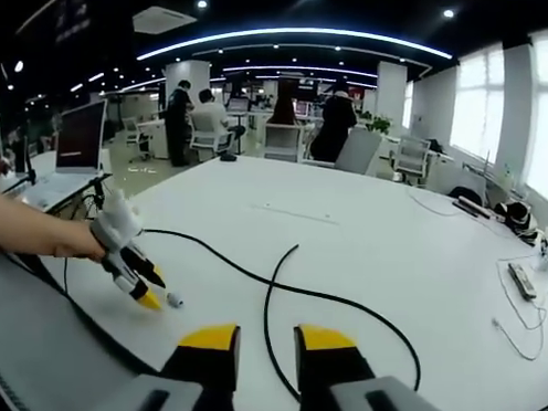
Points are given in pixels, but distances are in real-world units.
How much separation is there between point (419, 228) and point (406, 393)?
0.791 metres

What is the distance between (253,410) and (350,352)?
0.818 ft

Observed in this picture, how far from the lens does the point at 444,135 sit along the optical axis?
334.9 cm

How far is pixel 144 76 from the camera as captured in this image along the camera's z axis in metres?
5.049

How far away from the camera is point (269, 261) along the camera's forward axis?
1.666 feet

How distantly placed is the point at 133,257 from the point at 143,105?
21.087ft

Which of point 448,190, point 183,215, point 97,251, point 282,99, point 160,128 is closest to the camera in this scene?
point 97,251

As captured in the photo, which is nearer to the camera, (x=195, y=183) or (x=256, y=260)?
(x=256, y=260)

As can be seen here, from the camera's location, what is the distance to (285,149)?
2.613 meters

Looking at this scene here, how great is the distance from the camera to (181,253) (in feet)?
1.671

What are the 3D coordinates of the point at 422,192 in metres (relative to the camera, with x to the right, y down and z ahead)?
(0.774, -0.082, 1.039)

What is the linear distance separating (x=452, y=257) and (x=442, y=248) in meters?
0.055

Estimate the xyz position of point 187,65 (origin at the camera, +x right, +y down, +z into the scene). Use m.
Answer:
(-2.273, -3.797, 5.126)

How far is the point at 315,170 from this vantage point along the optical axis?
46.70 inches

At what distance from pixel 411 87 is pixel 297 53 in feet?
10.095

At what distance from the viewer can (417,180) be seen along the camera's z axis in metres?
2.992

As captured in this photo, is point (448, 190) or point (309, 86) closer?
point (448, 190)

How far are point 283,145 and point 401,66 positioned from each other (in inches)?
160.21

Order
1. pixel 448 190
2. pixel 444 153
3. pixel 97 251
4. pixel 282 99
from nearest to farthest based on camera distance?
pixel 97 251
pixel 448 190
pixel 282 99
pixel 444 153

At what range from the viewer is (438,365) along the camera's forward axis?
9.79 inches

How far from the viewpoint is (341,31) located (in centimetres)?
322.7

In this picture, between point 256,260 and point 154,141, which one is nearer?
point 256,260

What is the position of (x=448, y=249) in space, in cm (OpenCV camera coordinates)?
(55.0, 12.4, 57.6)
